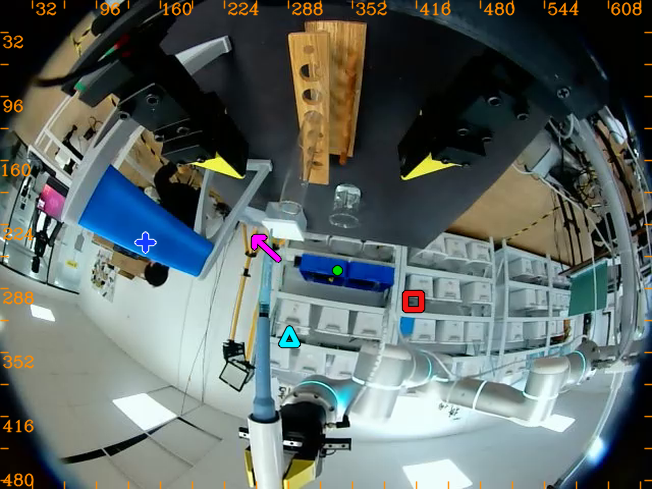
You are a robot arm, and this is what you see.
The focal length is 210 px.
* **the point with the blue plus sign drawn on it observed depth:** 0.20 metres
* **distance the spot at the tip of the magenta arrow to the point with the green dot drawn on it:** 0.90 metres
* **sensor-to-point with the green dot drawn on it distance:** 1.84 metres
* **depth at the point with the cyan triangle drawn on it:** 2.01 metres
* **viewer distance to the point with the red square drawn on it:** 2.22 metres
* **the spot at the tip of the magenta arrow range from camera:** 2.10 metres
